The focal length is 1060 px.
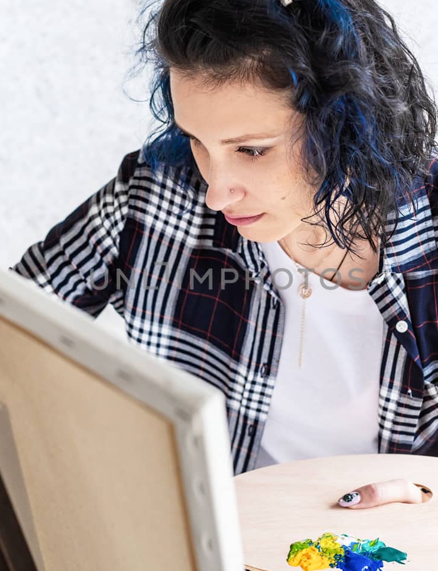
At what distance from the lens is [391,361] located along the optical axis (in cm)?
134

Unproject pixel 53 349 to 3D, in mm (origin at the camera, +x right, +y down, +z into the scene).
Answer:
(-103, 40, 664)

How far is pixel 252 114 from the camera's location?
3.70 feet

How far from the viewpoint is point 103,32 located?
253 centimetres

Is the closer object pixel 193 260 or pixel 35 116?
pixel 193 260

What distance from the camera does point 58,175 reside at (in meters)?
2.57

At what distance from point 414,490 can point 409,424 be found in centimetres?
14

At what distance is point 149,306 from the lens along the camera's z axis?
4.74ft

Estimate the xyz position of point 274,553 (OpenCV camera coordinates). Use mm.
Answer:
(60, 288, 1141)

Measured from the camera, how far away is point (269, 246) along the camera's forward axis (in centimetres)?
136

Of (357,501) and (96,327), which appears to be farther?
(357,501)

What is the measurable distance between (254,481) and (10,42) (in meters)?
1.58

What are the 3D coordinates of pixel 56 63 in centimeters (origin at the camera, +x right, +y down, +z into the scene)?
(-39, -53, 254)

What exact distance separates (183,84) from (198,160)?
107mm

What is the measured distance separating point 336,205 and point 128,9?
140 centimetres

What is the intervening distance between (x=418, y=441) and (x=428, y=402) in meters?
0.08

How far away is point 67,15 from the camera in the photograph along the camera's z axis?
2.52 m

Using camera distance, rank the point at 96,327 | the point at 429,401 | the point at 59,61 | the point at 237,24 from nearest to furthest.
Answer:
the point at 96,327 → the point at 237,24 → the point at 429,401 → the point at 59,61

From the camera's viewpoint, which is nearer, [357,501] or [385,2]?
[357,501]

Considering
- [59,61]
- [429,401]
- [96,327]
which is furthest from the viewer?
[59,61]

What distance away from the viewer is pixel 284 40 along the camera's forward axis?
3.65ft

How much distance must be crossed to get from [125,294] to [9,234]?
1158 millimetres

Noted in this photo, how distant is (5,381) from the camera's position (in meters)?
0.74
